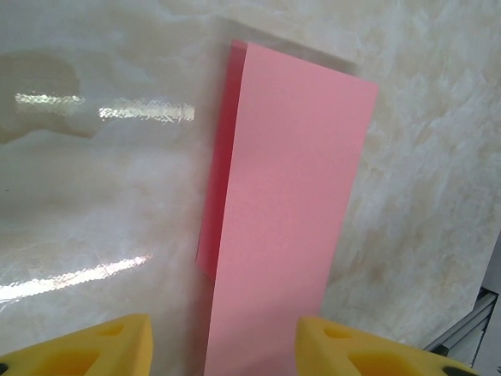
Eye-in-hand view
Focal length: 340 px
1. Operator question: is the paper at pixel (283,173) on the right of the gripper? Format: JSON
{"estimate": true}
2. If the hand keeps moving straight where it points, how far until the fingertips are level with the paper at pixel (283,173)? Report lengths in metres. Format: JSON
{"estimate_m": 0.077}
